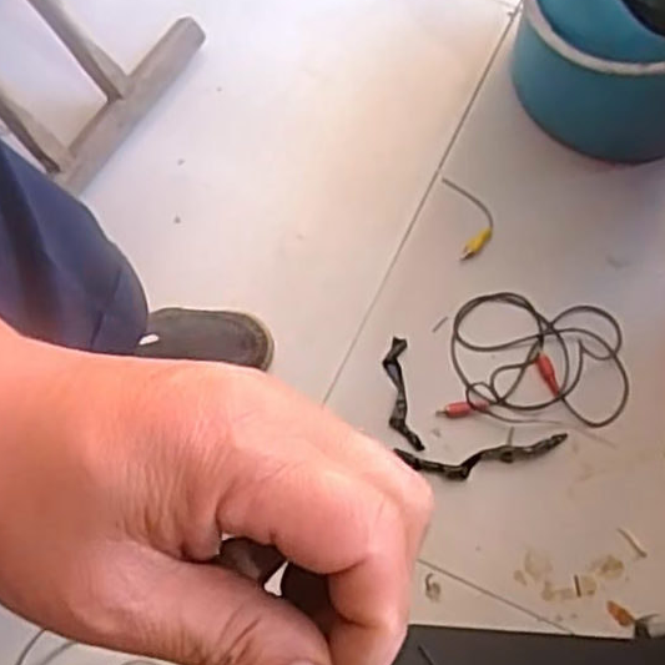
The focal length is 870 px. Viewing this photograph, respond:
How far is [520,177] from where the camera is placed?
0.885m

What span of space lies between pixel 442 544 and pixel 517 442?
114 mm

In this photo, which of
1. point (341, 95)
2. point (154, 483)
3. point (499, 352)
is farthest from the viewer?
point (341, 95)

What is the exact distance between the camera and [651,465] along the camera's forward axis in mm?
772

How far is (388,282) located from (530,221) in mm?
157

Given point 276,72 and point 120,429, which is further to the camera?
point 276,72

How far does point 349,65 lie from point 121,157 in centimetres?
26.1

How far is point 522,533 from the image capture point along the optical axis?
29.33 inches

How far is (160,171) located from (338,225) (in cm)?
18.3

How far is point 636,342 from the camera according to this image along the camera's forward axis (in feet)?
2.676

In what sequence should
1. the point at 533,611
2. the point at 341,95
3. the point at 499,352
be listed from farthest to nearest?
the point at 341,95 → the point at 499,352 → the point at 533,611

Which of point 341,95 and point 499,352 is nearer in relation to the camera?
point 499,352

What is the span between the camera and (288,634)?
20.4 cm

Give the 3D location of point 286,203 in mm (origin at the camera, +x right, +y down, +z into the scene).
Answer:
(-46, -126, 861)

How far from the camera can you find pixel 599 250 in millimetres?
851

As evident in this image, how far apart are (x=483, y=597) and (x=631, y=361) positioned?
0.257 metres

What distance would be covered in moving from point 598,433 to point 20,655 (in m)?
0.521

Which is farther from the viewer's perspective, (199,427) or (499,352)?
(499,352)

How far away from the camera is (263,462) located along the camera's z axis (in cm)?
19.0

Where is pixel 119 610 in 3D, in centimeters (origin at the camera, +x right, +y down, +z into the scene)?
(-4.8, 6.3, 19.1)

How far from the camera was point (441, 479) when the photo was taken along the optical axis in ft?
2.475

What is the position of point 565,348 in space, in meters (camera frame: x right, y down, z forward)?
(0.212, 0.015, 0.806)

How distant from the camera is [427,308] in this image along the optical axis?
0.816m
